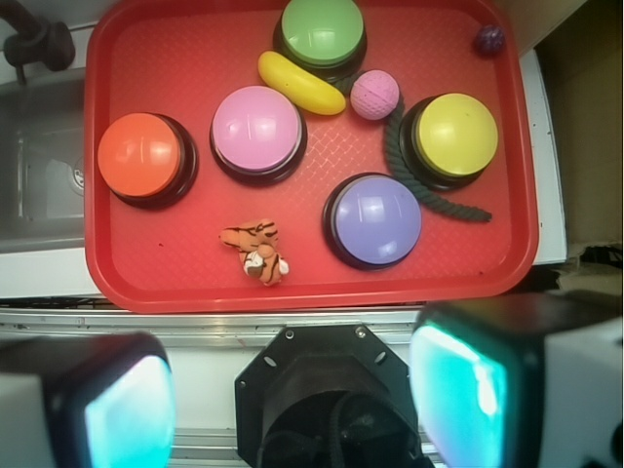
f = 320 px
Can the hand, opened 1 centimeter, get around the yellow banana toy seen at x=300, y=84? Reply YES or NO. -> NO.
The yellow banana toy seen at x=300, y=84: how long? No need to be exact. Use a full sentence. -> Measured along its longest side, the yellow banana toy seen at x=300, y=84 is about 9 centimeters.
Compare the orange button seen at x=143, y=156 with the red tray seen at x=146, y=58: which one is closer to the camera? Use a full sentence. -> Looking at the orange button seen at x=143, y=156 and the red tray seen at x=146, y=58, the camera sits closer to the orange button.
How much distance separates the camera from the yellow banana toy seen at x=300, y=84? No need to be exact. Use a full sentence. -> The yellow banana toy seen at x=300, y=84 lies at roughly 27 centimeters from the camera.
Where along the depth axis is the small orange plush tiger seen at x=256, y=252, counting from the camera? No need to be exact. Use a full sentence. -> The small orange plush tiger seen at x=256, y=252 has a depth from the camera of 26 centimeters.
